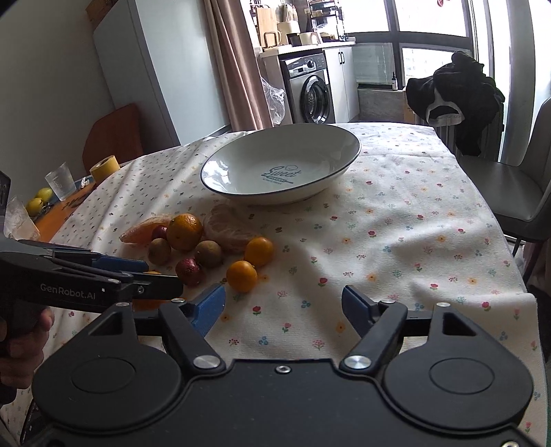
Farther one, the spot at (x=388, y=57) or the spot at (x=433, y=273)? Answer: spot at (x=388, y=57)
From this vantage point, how far off is the spot at (x=176, y=47) in inches? Round it. Number only. Answer: 33
Tell me if the spot at (x=153, y=150) is farther away than the spot at (x=297, y=281). Write 1 for yes and 0 for no. Answer: 1
I'd like the distance from the camera to the spot at (x=421, y=40). Answer in inches. Round it. Number only. Answer: 67
Checking: how far is the spot at (x=222, y=223) from my camera right now in inches? Round it. Number only. Answer: 10
